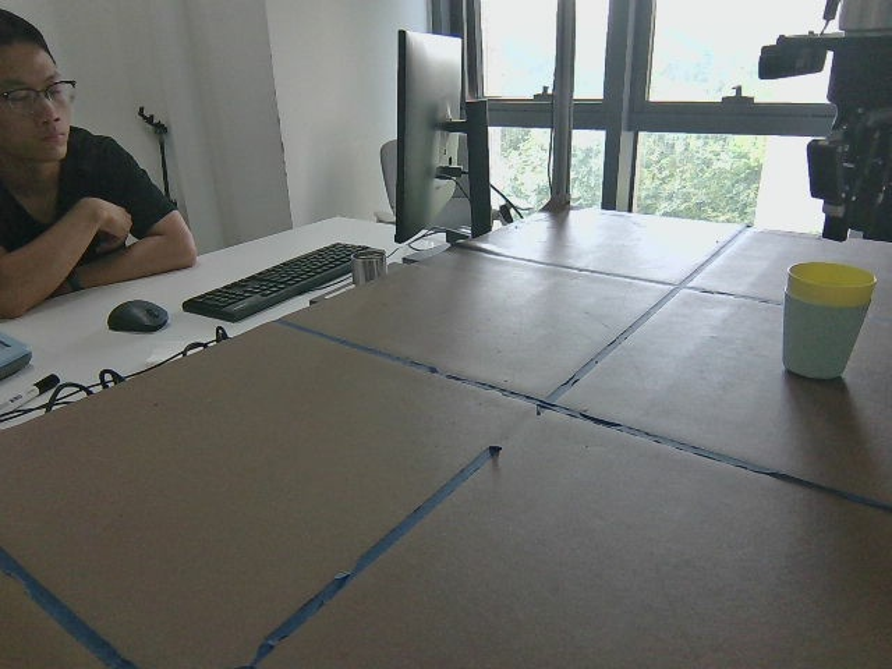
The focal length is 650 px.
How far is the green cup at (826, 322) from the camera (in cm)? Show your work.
Physical size ≈ 11.7 cm
Opposite edges: (820, 379), (833, 264)
Apparent size = √((833 - 820)² + (379 - 264)²) = 116 px
Depth = focal length × physical size / apparent size = 650 × 11.7 / 116 = 65.6 cm
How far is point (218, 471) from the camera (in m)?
0.536
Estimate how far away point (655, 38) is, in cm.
229.8
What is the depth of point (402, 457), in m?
0.546
